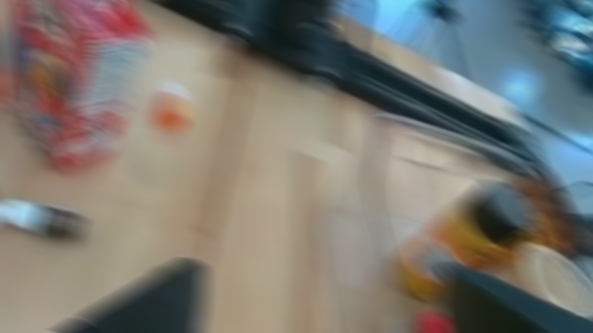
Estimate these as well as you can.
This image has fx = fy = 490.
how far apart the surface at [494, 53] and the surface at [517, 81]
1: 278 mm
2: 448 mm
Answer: 1
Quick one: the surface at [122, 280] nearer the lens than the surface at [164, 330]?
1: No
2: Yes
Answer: 1
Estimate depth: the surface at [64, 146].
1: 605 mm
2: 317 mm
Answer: 2
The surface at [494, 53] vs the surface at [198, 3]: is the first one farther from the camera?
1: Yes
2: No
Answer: 1
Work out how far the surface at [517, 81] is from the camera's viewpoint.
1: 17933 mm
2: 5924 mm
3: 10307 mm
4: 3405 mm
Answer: 4
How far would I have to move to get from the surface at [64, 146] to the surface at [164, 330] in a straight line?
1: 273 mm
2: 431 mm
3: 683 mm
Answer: 1
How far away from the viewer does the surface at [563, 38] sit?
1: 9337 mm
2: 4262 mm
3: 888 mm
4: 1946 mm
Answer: 2
